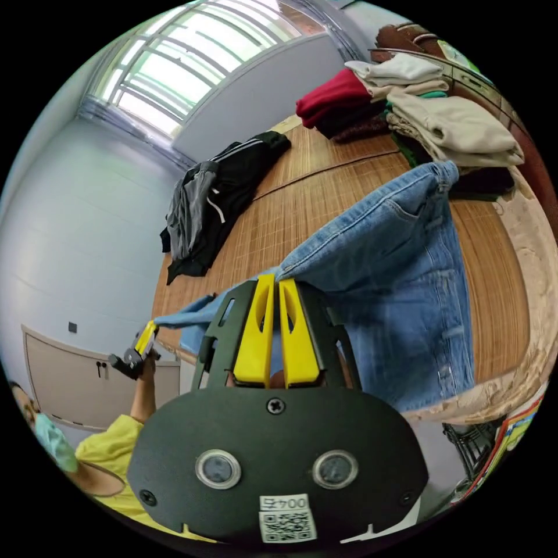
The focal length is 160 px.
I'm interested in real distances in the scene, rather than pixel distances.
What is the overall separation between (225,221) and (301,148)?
52.6 centimetres

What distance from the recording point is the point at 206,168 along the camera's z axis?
60.8 centimetres

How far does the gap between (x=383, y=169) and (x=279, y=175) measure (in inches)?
17.77

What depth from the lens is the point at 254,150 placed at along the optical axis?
0.616m

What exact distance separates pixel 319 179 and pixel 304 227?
213mm

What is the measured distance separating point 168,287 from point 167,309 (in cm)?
18.4

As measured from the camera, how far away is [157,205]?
62.74 inches

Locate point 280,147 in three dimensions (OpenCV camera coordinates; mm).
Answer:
(17, -713, 677)

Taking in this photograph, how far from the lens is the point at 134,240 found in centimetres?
141.3

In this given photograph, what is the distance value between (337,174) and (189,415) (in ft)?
2.158

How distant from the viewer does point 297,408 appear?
44 millimetres

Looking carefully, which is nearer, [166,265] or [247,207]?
[247,207]

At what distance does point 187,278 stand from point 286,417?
1.006m

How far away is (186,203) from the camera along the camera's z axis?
28.38 inches

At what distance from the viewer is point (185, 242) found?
2.543 ft

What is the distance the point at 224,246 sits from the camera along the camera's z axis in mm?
735

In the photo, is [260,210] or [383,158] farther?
[260,210]

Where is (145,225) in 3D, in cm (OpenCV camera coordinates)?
(-159.0, -70.3, 150.4)

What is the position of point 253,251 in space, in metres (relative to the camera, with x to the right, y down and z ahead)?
(-0.089, -0.123, 0.601)

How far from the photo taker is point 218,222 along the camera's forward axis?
2.362ft

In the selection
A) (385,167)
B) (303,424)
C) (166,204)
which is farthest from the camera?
(166,204)

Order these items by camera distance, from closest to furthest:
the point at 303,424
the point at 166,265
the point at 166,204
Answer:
the point at 303,424 → the point at 166,265 → the point at 166,204

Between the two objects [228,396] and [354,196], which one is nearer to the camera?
[228,396]
